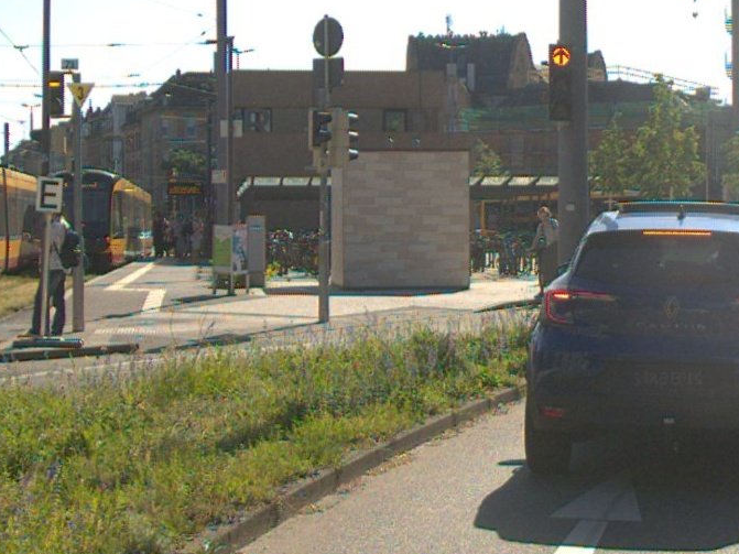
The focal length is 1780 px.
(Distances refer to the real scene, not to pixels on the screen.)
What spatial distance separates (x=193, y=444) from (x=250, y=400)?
254cm

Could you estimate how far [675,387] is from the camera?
999 centimetres

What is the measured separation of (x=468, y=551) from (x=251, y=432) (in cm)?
316

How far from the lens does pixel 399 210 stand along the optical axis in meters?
37.9

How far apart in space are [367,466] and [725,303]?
2.29 metres

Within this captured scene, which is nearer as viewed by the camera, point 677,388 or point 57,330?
point 677,388

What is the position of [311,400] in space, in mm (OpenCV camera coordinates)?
(-393, 799, 12266)

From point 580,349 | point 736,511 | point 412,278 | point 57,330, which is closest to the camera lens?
point 736,511

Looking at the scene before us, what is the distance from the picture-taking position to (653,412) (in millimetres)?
10062

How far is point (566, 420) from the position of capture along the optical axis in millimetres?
10275

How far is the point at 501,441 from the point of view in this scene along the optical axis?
12202 millimetres

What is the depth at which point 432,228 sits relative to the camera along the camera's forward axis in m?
38.0

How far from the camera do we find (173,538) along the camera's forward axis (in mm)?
7702

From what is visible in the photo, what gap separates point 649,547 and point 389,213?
29.7 metres

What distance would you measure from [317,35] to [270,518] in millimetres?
20071

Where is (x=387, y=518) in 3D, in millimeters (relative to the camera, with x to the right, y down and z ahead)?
(92, 1168, 9098)

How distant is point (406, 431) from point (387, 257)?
26266 millimetres

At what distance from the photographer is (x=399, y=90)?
249ft

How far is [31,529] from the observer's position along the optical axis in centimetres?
663

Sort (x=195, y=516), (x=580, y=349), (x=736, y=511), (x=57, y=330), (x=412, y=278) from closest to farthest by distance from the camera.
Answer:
1. (x=195, y=516)
2. (x=736, y=511)
3. (x=580, y=349)
4. (x=57, y=330)
5. (x=412, y=278)

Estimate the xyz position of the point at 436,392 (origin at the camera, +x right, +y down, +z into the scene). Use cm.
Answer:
(49, 81, 1303)

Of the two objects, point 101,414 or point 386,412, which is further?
point 386,412

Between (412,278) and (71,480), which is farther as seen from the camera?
(412,278)
